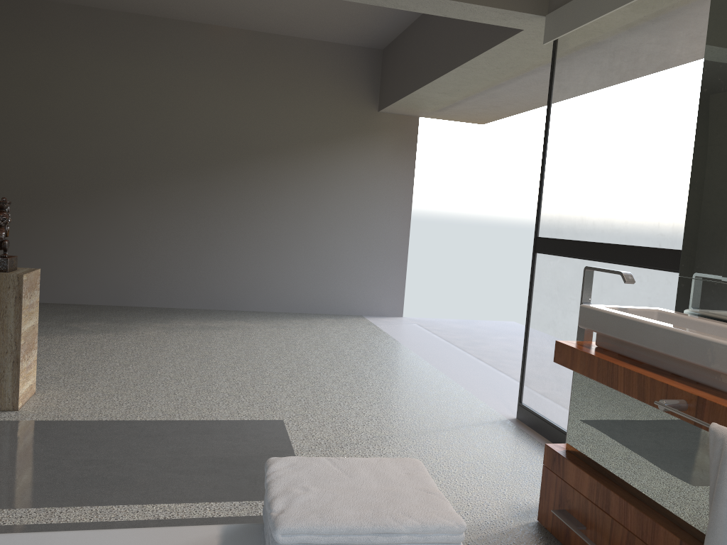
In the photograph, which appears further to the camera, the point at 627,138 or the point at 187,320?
the point at 187,320

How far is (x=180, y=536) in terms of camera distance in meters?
1.15

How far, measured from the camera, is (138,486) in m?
2.46

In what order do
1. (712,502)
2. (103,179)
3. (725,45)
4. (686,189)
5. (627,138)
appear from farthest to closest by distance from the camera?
(103,179) > (627,138) > (686,189) > (725,45) > (712,502)

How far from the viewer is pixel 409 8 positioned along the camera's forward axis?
11.7 ft

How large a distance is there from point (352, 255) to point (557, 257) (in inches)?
91.8

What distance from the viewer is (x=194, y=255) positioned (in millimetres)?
6739

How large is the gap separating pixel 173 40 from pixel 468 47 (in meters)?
3.39

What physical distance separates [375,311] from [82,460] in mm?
4812

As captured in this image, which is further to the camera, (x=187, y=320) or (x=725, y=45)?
(x=187, y=320)

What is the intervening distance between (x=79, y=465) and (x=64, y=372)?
4.98 ft

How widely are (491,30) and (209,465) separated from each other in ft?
10.7

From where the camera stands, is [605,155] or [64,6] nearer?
[605,155]

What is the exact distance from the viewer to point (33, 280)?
10.9 ft

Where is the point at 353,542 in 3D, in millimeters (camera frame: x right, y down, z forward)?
(-16, 429, 978)

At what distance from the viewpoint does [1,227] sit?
3211 millimetres

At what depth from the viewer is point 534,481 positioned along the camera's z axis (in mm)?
2813

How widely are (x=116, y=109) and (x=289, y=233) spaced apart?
2.16 meters

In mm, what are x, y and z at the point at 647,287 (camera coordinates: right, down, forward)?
(2186, 166, 4852)

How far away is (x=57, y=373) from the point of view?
3921 millimetres

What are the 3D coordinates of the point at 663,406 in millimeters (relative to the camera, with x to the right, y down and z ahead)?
(809, 380, 1698)

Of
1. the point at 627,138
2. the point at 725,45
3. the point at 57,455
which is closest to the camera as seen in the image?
the point at 725,45

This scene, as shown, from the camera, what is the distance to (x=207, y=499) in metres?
2.39
